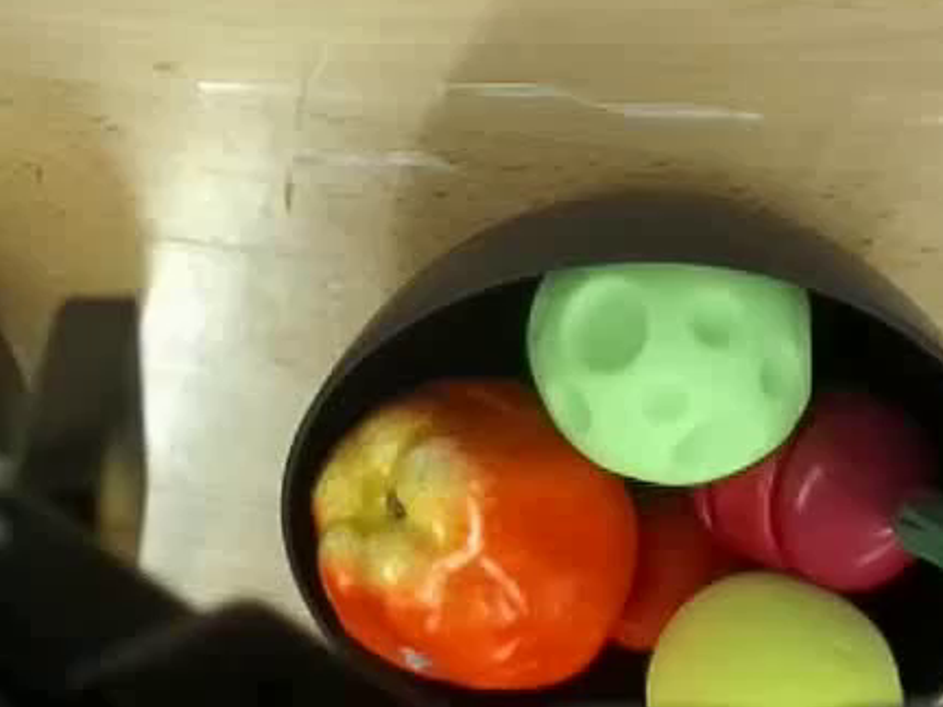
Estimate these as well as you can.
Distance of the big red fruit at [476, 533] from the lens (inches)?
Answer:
14.3 inches
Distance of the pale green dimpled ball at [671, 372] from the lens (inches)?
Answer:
14.0 inches
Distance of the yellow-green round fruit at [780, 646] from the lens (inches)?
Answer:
14.7 inches
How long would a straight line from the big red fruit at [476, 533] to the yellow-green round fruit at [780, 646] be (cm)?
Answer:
7.7 centimetres
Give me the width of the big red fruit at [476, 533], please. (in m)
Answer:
0.079 metres
